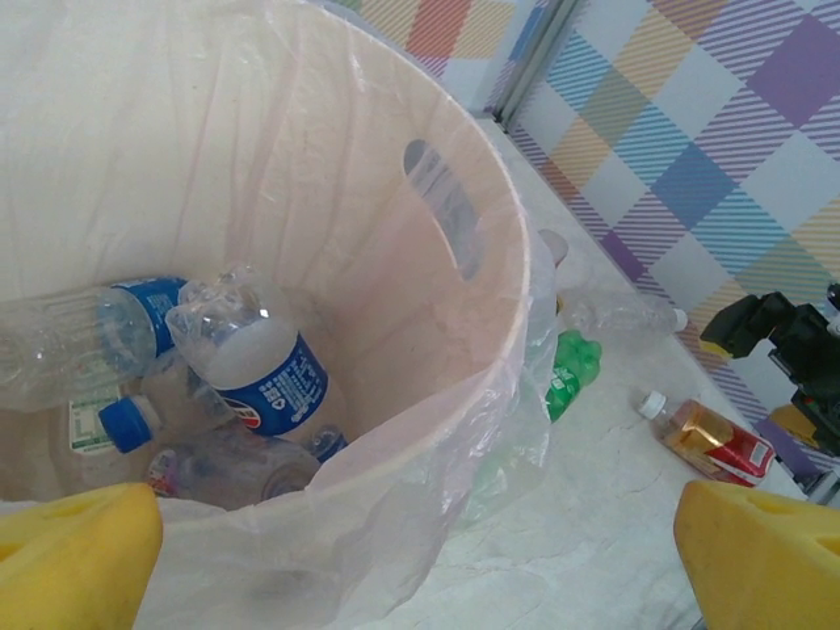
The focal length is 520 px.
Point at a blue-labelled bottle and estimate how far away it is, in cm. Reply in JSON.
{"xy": [71, 344], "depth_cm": 29.6}
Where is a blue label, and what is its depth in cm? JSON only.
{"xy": [272, 406], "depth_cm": 28.1}
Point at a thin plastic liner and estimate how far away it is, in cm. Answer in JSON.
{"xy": [185, 138], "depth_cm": 30.6}
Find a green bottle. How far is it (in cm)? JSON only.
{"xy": [575, 357], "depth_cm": 52.7}
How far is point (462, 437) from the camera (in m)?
0.14
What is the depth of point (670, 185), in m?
0.74
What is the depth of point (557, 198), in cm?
79.7
